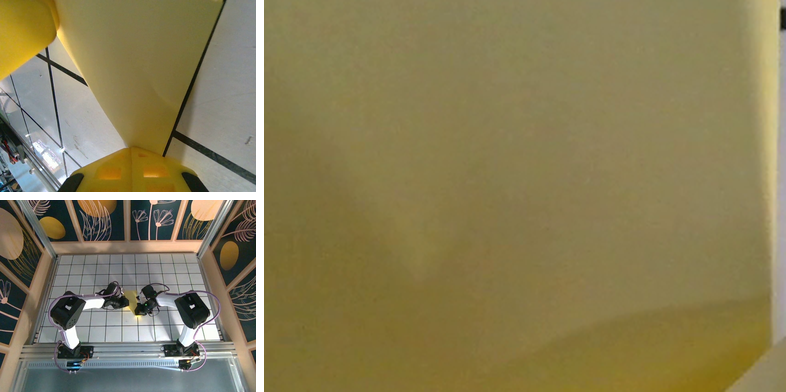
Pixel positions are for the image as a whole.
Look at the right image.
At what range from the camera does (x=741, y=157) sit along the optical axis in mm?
124

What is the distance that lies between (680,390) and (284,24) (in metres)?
0.082

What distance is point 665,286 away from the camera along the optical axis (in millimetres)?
115

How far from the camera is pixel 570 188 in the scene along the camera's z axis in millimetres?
102

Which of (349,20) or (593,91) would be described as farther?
(593,91)

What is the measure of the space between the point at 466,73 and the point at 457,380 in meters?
0.038

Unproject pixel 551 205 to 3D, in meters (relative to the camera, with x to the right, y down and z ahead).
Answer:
(0.004, 0.001, 0.100)

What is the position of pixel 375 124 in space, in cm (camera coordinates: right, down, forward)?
(-1.7, -0.8, 8.5)

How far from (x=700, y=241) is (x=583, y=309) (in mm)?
27

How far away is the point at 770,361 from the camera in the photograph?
134 millimetres

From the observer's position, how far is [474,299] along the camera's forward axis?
0.308ft

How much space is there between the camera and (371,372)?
0.282 ft

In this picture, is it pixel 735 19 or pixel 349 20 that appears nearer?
pixel 349 20

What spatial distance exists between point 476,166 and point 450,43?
0.049 feet

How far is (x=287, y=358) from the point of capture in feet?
0.263

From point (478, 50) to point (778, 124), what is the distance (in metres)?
0.063

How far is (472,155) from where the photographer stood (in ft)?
0.303

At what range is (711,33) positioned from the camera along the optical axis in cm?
11.7

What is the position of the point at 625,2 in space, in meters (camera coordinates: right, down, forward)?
(0.014, -0.027, 0.106)

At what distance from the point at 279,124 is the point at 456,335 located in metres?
0.033
